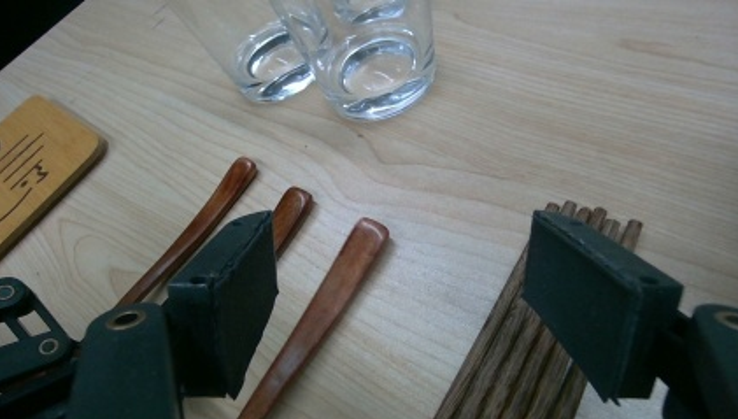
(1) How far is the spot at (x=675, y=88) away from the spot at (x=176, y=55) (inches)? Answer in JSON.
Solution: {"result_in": 12.7}
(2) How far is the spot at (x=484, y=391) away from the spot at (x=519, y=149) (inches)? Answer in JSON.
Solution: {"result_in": 4.0}
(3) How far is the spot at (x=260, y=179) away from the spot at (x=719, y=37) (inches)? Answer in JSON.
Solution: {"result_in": 8.8}
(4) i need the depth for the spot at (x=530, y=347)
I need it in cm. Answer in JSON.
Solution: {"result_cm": 12.7}
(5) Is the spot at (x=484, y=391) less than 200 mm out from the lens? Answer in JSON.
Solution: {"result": true}
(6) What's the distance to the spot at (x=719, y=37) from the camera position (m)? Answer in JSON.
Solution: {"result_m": 0.168}
